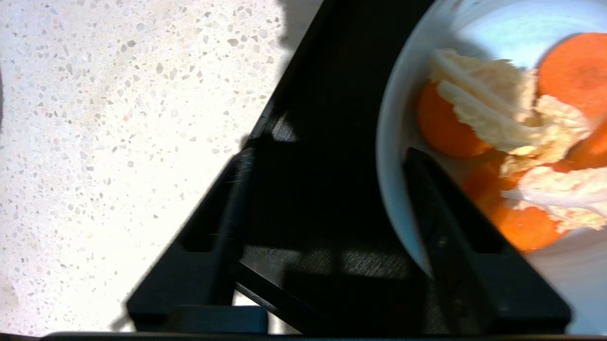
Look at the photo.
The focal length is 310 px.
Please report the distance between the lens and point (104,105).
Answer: 0.171 m
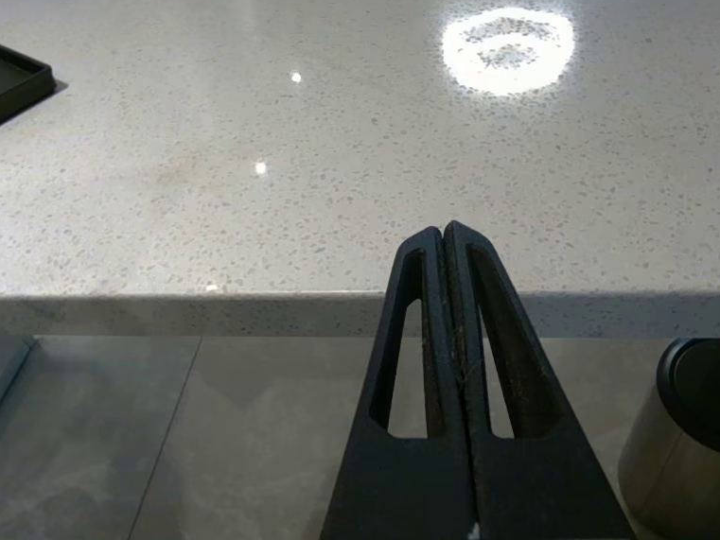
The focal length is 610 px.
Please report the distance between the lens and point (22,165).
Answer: 0.439 m
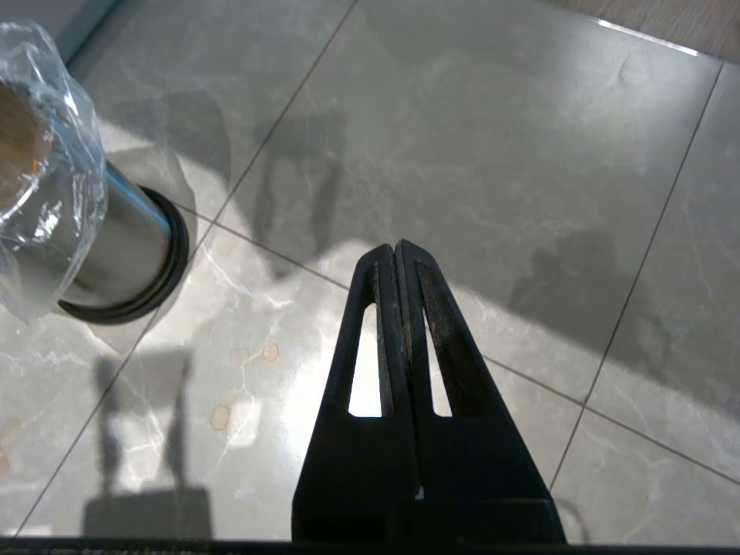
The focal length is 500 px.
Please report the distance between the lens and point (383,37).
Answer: 0.839 m
